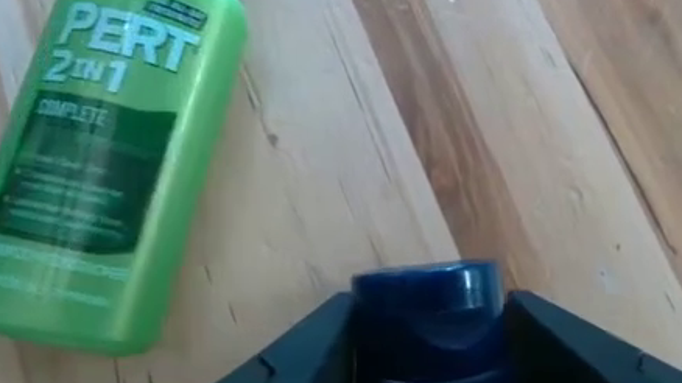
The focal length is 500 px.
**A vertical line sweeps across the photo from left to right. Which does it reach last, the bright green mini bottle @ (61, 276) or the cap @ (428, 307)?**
the cap

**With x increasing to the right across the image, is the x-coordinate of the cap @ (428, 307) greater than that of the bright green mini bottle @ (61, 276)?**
yes

